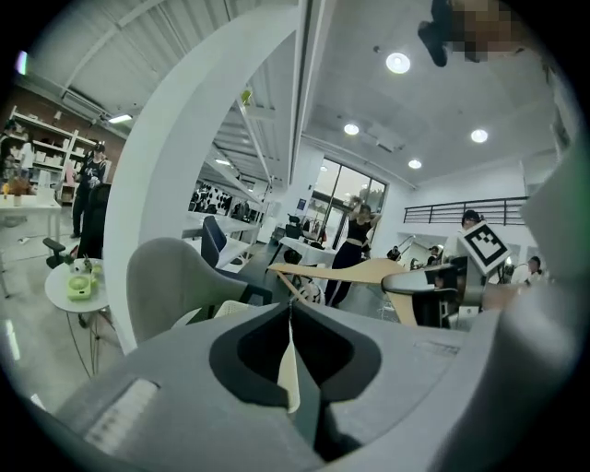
In camera coordinates, the spot at (x=304, y=237) has a depth of 8.0 feet.
The distance of the spot at (x=288, y=119) from the spot at (x=287, y=241) is about 6.1 feet.
As the crow flies, the spot at (x=253, y=298) to the spot at (x=320, y=139) is 20.5 feet.
The distance from the spot at (x=394, y=192) to the spot at (x=256, y=297) is 24.4 feet.
From where the picture was taken, the spot at (x=287, y=241) is about 7.3 feet away.
Along the depth axis, the spot at (x=320, y=139) lies beyond the spot at (x=253, y=298) by 14.6 feet.
From the viewpoint of this photo, the spot at (x=288, y=119) is 5.5 feet away.
Relative to the camera, the spot at (x=394, y=192) sits at a depth of 18.4 feet.
